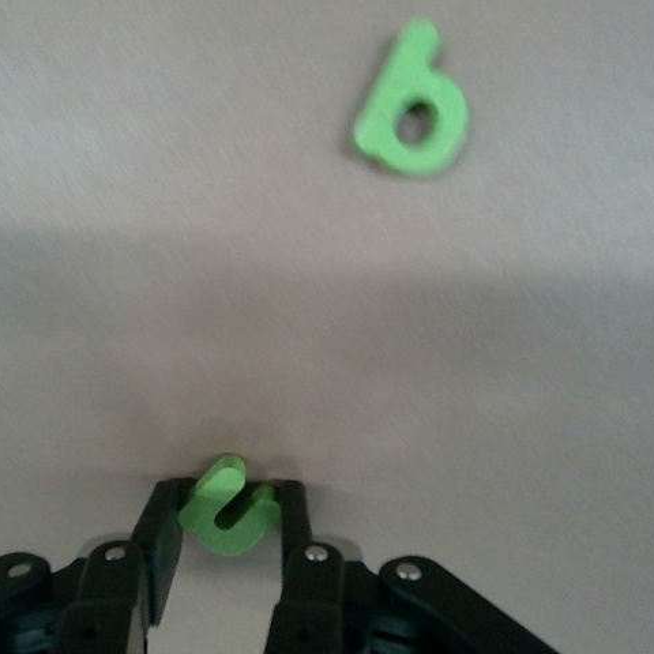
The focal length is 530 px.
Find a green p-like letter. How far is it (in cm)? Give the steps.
Location: (410, 101)
Opposite edges: (376, 77), (467, 123)
Size in the image = √((467 - 376)² + (123 - 77)²) = 102 px
True size ≈ 2.5 cm
Distance from the camera = focal length · true size / size in the image = 530 · 2.5 / 102 = 13.0 cm
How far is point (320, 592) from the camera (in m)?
0.101
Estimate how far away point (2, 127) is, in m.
0.141
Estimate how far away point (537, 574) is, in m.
0.156
